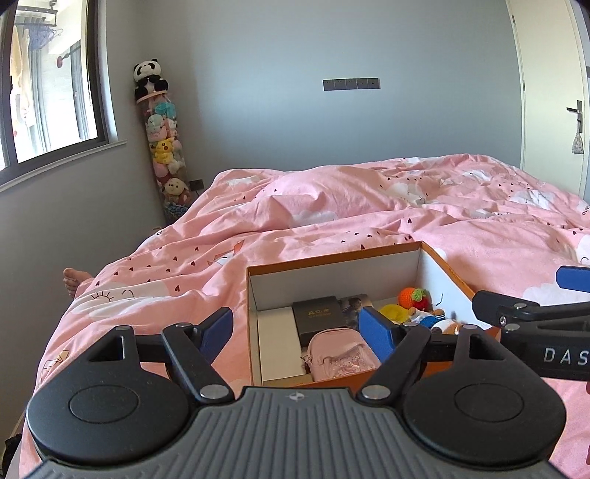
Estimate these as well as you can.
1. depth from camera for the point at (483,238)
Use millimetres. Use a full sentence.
The estimated depth of the point at (483,238) from the camera is 426 mm.
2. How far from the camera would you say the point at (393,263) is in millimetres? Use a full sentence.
In camera coordinates, the point at (393,263) has a depth of 447 mm.
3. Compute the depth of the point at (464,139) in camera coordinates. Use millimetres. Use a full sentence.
The estimated depth of the point at (464,139) from the camera is 1918 mm.
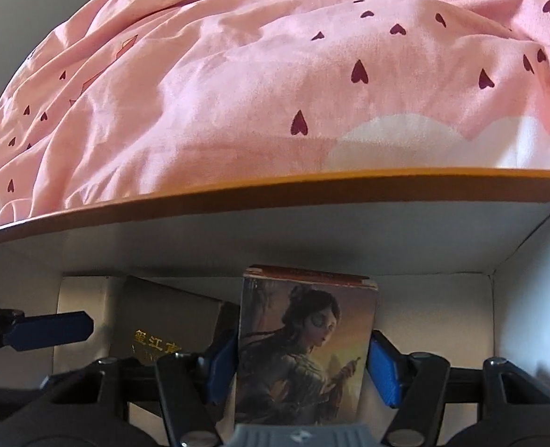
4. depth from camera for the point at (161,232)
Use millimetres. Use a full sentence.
The estimated depth of the point at (161,232) from the camera is 138 mm.
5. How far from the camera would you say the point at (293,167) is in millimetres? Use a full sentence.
In camera coordinates, the point at (293,167) has a depth of 198 mm.
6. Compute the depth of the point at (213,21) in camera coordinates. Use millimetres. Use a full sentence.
The estimated depth of the point at (213,21) from the camera is 304 mm.
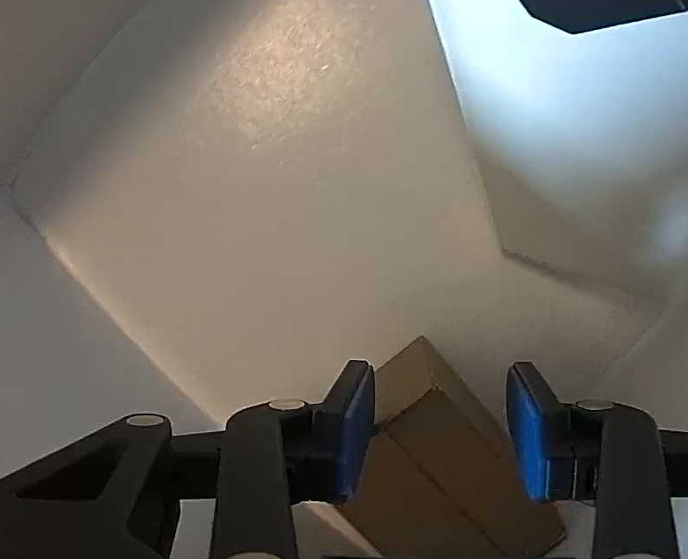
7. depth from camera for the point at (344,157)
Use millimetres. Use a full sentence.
The estimated depth of the point at (344,157) from the camera is 197 mm.
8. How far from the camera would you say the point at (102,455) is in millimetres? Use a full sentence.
In camera coordinates, the point at (102,455) has a depth of 91 mm.
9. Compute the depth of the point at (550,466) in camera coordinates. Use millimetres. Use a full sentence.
The estimated depth of the point at (550,466) from the camera is 106 mm.
